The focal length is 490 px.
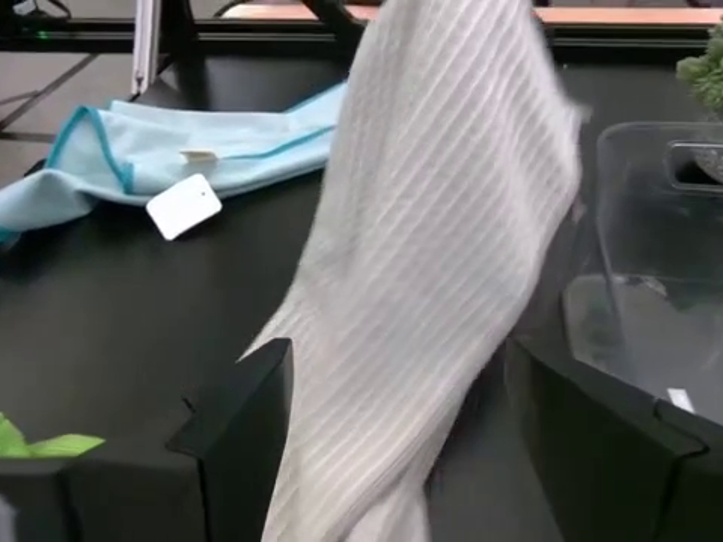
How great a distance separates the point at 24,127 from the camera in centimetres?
228.9

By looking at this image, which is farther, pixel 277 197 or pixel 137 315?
pixel 277 197

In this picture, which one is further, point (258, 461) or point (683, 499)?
point (258, 461)

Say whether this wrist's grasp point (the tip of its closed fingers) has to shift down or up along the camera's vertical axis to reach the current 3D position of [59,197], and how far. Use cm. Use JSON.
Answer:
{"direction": "up", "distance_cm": 7.3}

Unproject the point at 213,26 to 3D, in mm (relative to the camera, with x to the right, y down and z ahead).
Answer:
(-194, -319, 627)

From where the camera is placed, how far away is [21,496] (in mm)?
34

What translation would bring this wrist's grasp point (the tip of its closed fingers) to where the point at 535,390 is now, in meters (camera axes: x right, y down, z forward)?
(0.025, 0.004, -0.017)

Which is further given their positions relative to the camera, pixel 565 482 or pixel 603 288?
pixel 603 288

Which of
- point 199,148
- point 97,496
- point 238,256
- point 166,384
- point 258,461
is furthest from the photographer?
point 199,148

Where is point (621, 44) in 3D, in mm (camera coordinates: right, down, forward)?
(300, -262, 565)

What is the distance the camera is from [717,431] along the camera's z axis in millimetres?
65

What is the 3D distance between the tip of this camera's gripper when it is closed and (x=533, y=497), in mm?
172

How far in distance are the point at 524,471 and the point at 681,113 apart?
41.6 centimetres

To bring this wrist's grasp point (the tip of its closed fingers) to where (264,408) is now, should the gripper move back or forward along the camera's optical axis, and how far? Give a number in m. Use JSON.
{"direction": "back", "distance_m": 0.028}

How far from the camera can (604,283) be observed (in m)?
0.330

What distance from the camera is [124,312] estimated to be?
320mm

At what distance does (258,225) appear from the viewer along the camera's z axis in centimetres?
38.1

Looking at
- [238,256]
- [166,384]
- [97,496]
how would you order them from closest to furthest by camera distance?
[97,496], [166,384], [238,256]

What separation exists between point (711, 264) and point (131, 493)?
376 mm

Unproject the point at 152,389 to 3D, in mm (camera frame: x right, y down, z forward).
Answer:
(-121, 69, 279)

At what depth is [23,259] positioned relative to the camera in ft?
1.171

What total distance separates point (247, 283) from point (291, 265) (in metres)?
0.033

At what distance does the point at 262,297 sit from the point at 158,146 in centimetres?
19.0

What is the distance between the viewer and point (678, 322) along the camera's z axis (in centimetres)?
30.4

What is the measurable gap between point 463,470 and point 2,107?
120.26 inches

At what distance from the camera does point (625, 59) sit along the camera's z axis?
1.851ft

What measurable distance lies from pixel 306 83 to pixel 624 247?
382 mm
